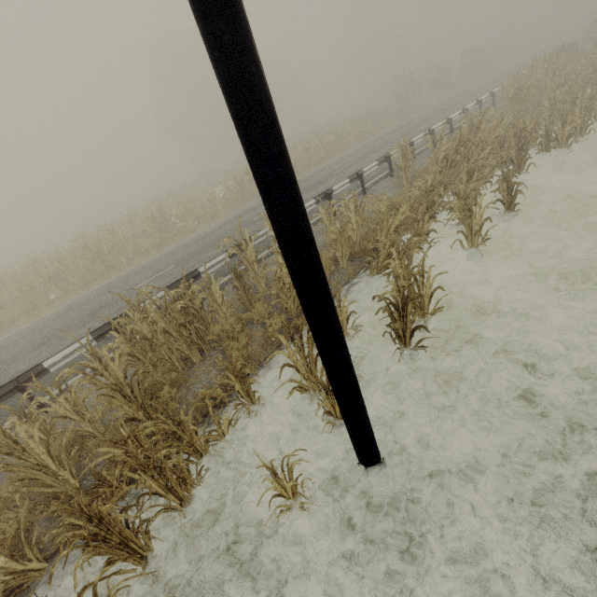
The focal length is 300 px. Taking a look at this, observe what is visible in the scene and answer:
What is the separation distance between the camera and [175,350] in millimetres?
5828

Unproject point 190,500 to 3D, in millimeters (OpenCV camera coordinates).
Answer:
(-1480, 2775, 4102)

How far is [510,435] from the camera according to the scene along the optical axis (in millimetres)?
3879

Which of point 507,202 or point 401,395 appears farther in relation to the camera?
point 507,202

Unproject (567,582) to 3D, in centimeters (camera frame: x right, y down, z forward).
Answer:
(245, 259, 272)

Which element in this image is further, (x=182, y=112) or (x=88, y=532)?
(x=182, y=112)

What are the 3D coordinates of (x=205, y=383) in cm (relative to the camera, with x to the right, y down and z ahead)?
(-176, 162, 566)

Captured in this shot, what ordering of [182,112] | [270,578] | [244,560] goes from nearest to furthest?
1. [270,578]
2. [244,560]
3. [182,112]

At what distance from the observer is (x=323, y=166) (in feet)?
65.3

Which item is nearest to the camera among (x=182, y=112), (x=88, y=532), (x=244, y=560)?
(x=88, y=532)

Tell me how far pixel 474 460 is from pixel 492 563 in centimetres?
104

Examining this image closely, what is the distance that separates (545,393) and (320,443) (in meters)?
3.28

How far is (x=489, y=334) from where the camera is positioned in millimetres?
5375

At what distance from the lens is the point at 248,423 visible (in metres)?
5.21

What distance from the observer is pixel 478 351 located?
514 cm

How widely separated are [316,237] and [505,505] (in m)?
8.18

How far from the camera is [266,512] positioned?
3.97m

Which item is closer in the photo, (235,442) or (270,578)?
(270,578)

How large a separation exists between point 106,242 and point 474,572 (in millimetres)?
18457

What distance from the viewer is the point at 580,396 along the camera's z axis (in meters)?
4.02

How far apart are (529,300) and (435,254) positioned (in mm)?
2851

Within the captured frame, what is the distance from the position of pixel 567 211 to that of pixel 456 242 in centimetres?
286

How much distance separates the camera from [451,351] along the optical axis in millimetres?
5301
